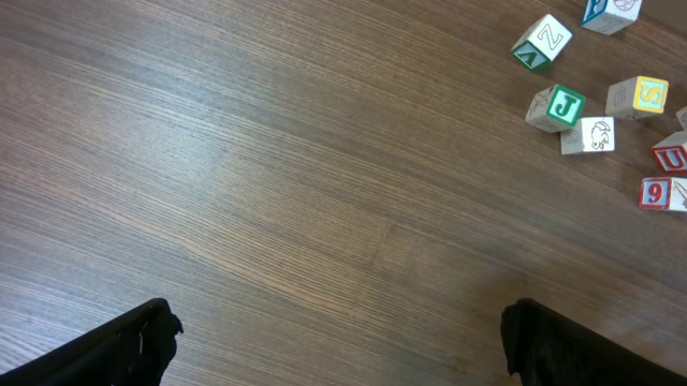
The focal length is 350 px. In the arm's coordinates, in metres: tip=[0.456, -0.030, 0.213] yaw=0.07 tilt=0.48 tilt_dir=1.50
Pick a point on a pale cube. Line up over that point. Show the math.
Pale cube: at (590, 138)
Going straight down, the gripper lands at: (325, 234)
Gap right in the image ≈ 0.235 m
Gap up in the image ≈ 0.088 m
Image right, in the arm's axes = (cos(yaw), sin(yaw)) = (cos(0.07), sin(0.07)) = (0.998, 0.070)
Image up, in the arm's axes = (-sin(yaw), cos(yaw)) = (-0.070, 0.998)
Move = gap right × image right + gap up × image up = 0.235 × (0.998, 0.070) + 0.088 × (-0.070, 0.998) = (0.228, 0.104) m
Target = tip + move = (0.456, -0.030) + (0.228, 0.104) = (0.684, 0.074) m
Distance to move = √(0.228² + 0.104²) = 0.251 m
Already lined up (within 0.02 m)? 0.251 ≥ 0.02, so no
